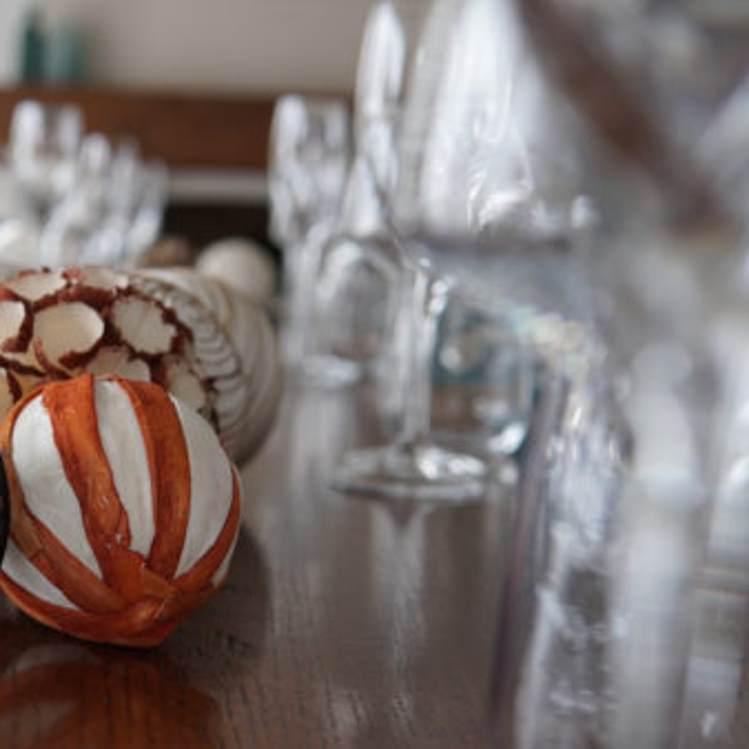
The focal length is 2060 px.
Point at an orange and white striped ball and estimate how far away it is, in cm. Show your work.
Position in the image: (114, 508)
Endpoints: (91, 375), (138, 645)
Size in pixels = √((138 − 91)² + (645 − 375)²) = 274 px
Real size ≈ 8.4 cm
Distance from the camera = focal length × real size ÷ size in pixels = 2060 × 8.4 ÷ 274 = 63.2 cm
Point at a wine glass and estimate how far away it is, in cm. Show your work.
Position in the image: (304, 193)
Endpoints: (293, 360), (311, 96)
Size in pixels = √((311 − 293)² + (360 − 96)²) = 265 px
Real size ≈ 21.4 cm
Distance from the camera = focal length × real size ÷ size in pixels = 2060 × 21.4 ÷ 265 = 166.4 cm
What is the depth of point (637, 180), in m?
0.484
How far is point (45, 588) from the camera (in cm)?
63.9
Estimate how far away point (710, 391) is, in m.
0.502
